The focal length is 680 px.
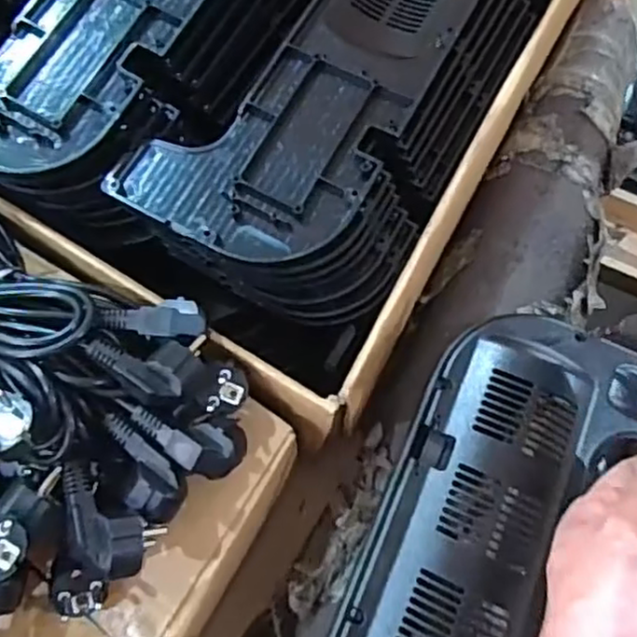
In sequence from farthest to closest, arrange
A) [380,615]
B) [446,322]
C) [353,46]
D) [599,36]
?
[599,36], [446,322], [353,46], [380,615]

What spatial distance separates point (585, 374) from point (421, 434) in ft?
0.403

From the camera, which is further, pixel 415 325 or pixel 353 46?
pixel 415 325

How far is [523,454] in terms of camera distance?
480 millimetres

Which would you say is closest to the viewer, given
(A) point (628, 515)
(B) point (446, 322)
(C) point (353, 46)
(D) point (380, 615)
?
(A) point (628, 515)

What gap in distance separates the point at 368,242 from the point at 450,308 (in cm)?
11.9

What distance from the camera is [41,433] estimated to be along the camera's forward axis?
15.96 inches

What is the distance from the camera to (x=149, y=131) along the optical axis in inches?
19.43

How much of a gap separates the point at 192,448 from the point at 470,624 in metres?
0.203

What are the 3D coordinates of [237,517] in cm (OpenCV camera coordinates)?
(-5.4, 12.6, 45.9)

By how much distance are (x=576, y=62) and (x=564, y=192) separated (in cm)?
13.5

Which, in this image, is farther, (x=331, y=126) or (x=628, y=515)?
(x=331, y=126)

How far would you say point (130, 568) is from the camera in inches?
15.53

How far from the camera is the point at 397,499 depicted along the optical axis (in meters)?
0.482

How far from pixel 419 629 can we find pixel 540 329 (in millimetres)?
216

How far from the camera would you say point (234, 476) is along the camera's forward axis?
0.460 metres

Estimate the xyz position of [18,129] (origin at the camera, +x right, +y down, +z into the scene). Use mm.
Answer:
(-219, -139, 466)

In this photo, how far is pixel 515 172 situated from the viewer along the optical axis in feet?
1.992

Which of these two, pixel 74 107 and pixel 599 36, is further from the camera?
pixel 599 36

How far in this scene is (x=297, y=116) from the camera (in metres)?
0.491

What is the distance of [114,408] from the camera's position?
429 mm

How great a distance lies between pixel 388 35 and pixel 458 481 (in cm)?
33.6

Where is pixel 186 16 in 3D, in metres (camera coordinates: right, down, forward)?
(-0.101, -0.231, 0.484)
